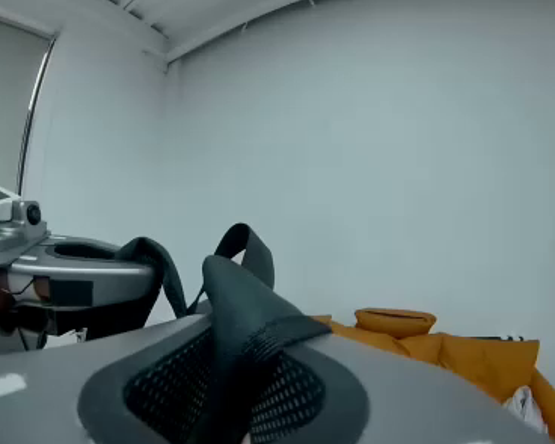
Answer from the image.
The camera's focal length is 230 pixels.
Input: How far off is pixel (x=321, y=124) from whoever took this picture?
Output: I'd estimate 129.7 cm.
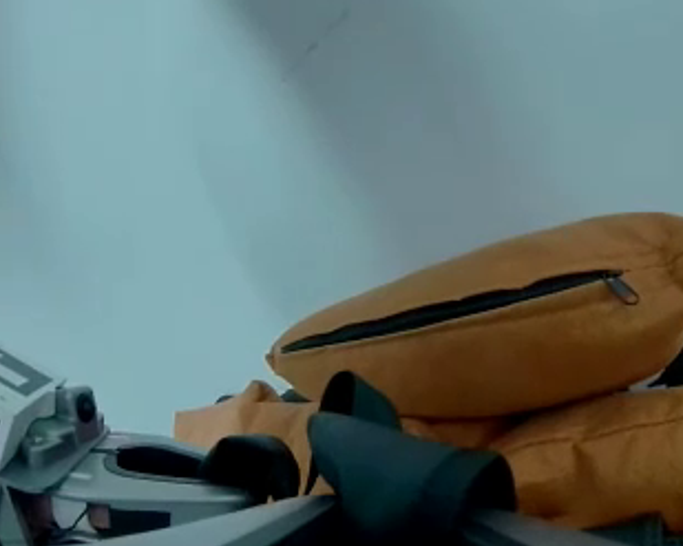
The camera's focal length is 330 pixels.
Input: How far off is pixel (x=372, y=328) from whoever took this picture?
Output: I'd estimate 24.7 cm.
